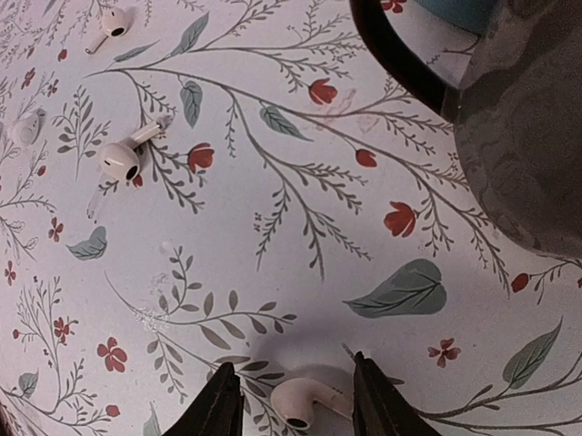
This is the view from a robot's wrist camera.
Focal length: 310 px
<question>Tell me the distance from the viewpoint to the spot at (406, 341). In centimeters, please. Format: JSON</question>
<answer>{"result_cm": 9.4}</answer>
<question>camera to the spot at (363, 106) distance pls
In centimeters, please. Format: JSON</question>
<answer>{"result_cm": 10.8}</answer>
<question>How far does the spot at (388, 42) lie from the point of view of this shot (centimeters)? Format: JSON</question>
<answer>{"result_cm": 6.6}</answer>
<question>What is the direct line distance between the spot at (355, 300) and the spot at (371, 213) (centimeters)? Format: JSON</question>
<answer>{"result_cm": 2.9}</answer>
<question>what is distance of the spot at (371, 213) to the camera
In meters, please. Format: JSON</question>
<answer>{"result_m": 0.102}</answer>
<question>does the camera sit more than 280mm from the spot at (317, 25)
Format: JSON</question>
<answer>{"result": false}</answer>
